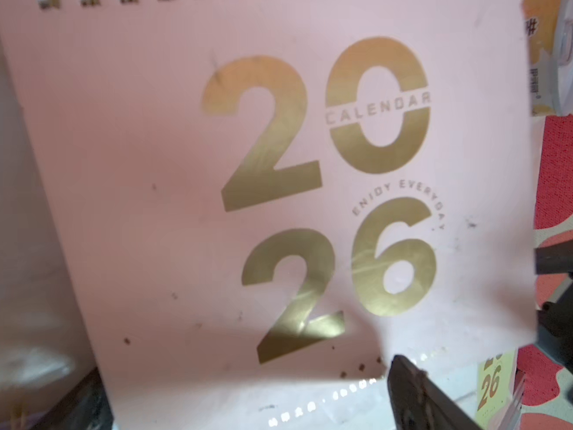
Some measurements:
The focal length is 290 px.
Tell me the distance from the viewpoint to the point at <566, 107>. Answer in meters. 0.189 m
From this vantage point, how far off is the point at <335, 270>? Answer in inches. 3.9 in
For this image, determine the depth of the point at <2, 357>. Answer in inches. 2.8 in
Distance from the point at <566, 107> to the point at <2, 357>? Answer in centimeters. 28.0 cm
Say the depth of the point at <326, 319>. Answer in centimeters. 10.3 cm
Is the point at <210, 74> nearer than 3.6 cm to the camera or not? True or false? false
